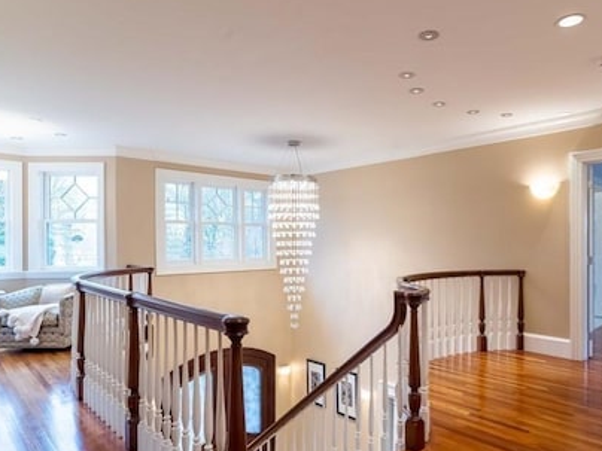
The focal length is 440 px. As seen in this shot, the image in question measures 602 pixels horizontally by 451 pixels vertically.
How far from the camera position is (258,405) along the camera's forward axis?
819cm

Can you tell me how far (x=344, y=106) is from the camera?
4.54 meters

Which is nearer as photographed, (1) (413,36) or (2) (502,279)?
(1) (413,36)

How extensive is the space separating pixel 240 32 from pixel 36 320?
4692 millimetres

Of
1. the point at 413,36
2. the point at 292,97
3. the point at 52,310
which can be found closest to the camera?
the point at 413,36

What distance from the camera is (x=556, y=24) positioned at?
2.64 m

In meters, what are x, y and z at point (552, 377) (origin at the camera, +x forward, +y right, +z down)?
(3.88, 2.45, 1.48)

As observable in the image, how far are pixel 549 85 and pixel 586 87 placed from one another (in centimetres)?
35

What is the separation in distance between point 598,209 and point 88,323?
23.6ft

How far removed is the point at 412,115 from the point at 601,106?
1.91 meters

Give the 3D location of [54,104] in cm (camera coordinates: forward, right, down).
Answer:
(494, -246, -121)

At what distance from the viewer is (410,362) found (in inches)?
110

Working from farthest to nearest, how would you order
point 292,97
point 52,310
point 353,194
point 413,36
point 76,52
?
1. point 353,194
2. point 52,310
3. point 292,97
4. point 76,52
5. point 413,36

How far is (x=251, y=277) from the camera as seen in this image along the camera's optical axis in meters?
8.34

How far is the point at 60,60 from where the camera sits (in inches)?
146

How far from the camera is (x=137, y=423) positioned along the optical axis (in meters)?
3.04

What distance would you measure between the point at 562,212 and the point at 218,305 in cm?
572

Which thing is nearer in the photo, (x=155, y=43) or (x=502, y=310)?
(x=155, y=43)

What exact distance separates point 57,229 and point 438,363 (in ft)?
19.9

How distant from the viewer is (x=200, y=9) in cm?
279

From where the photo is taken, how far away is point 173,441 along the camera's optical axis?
266cm

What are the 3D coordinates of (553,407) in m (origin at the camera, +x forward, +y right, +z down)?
(3.20, 2.04, 1.47)

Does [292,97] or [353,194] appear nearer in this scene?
[292,97]
